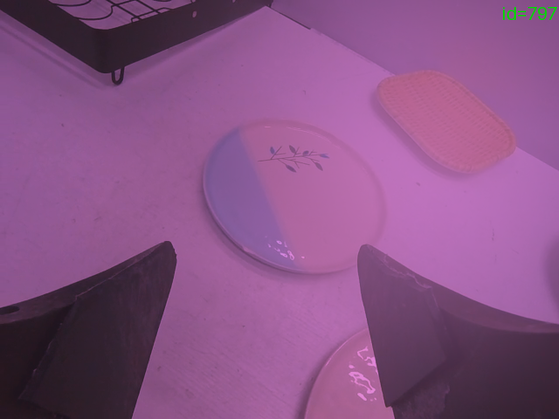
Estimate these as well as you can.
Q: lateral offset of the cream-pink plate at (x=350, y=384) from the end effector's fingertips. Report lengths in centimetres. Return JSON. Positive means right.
{"right_cm": 6.3}
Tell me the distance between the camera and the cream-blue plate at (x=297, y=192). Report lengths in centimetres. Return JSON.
{"answer_cm": 37.7}
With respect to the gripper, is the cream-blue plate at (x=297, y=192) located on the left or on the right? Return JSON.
{"answer": "right"}
